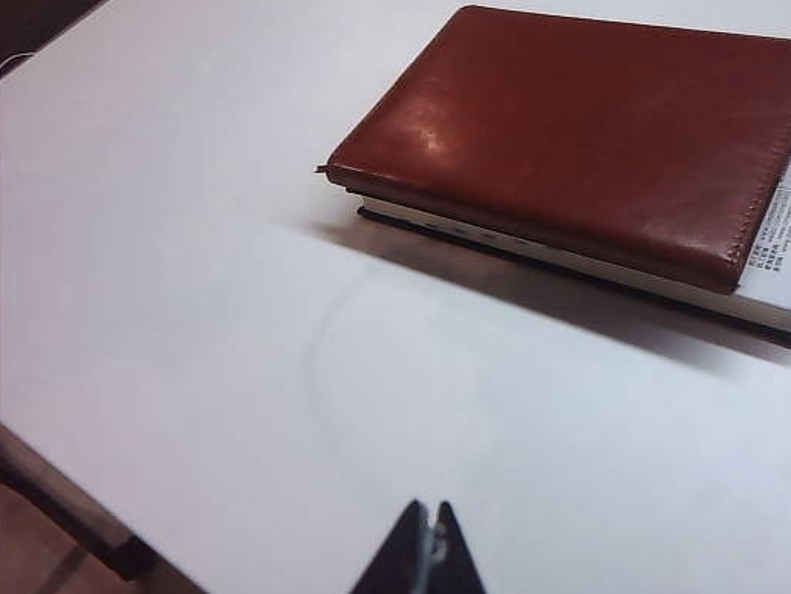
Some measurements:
<question>Left or right: which way must the jaws travel to line up with the red book at x=588, y=137?</question>
<answer>right</answer>
<question>Would moving the gripper 40 cm in its pointing direction leave it still before the red book at x=588, y=137? (yes/no)</question>
<answer>no</answer>
